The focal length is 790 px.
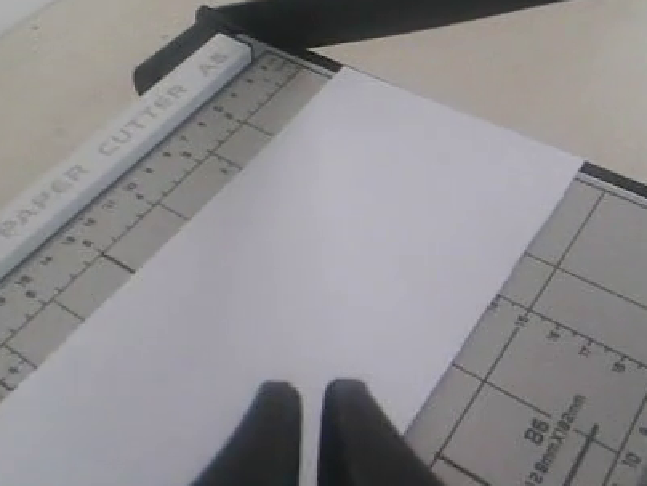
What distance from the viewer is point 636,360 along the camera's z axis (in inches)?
9.42

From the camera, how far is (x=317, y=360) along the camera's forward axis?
0.789 feet

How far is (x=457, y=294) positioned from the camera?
255 millimetres

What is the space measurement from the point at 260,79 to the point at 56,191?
0.09 meters

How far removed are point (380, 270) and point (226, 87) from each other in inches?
4.27

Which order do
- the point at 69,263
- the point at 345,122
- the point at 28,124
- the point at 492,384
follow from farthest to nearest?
1. the point at 28,124
2. the point at 345,122
3. the point at 69,263
4. the point at 492,384

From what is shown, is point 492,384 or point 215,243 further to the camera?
point 215,243

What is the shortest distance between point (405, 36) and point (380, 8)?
0.12 metres

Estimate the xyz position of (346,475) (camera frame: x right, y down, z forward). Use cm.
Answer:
(0.3, 2.5, 8.5)

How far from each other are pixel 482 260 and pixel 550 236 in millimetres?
26

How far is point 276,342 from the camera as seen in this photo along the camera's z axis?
0.24 meters

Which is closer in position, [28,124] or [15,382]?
[15,382]

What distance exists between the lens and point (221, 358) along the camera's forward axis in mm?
242

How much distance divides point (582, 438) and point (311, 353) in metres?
0.08

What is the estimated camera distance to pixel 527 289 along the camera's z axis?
0.840 ft

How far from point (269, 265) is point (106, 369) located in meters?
0.06

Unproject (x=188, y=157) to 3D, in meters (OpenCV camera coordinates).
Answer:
(-0.051, -0.032, 0.297)

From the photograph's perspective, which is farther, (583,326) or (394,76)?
(394,76)

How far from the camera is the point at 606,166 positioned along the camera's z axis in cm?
34.1

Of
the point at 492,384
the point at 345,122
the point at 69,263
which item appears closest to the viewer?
the point at 492,384

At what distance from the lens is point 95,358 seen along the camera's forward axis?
9.58 inches

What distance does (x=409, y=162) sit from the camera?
0.29 metres

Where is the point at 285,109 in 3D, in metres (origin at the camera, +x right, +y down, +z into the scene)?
(-0.015, -0.052, 0.311)
